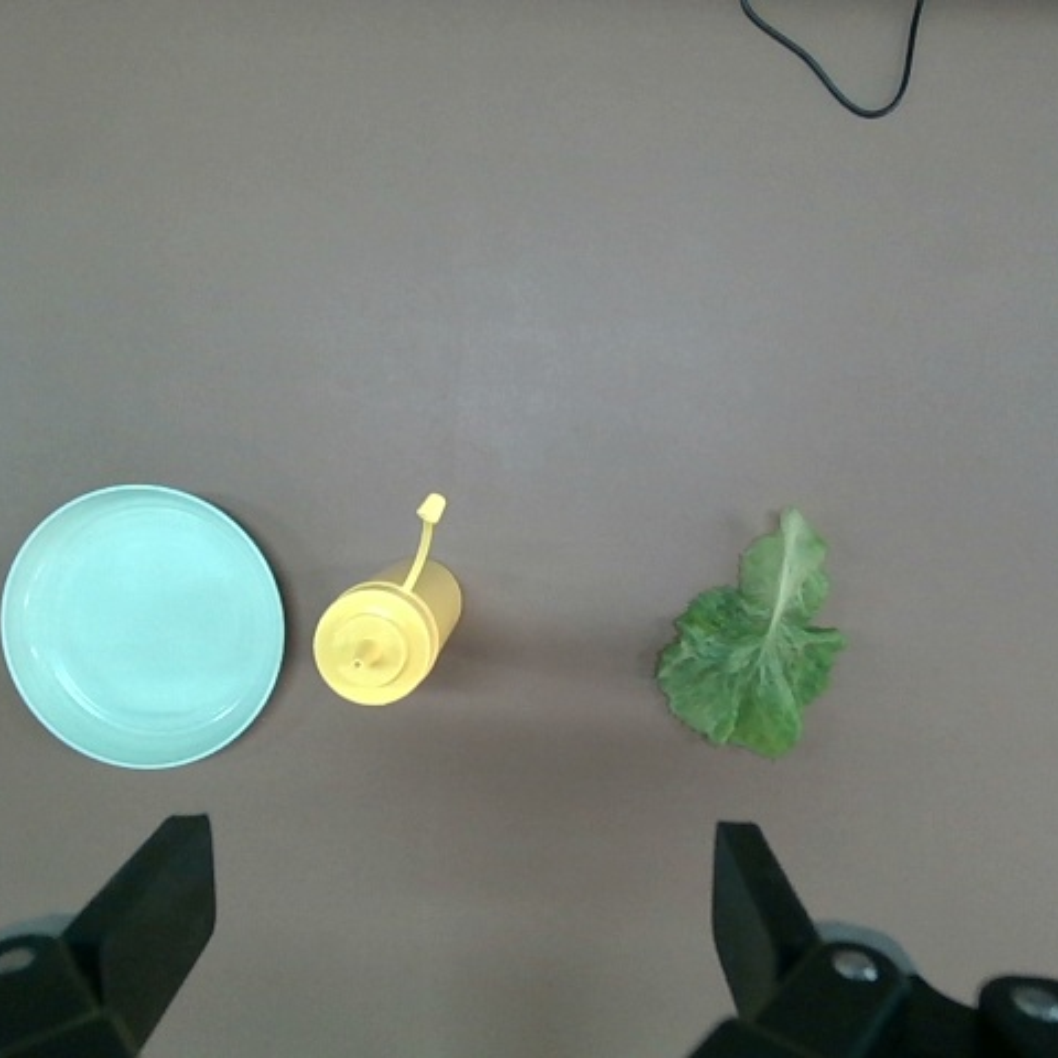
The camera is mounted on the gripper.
If you traced a finger across the picture starting from its right side, would it hit the lettuce leaf after the yellow squeeze bottle located at (382, 633)?
A. yes
B. no
Answer: B
Which horizontal direction in the image must a gripper holding the yellow squeeze bottle located at (382, 633) go to deliver it to the lettuce leaf, left or right?
A. right
B. left
Answer: A
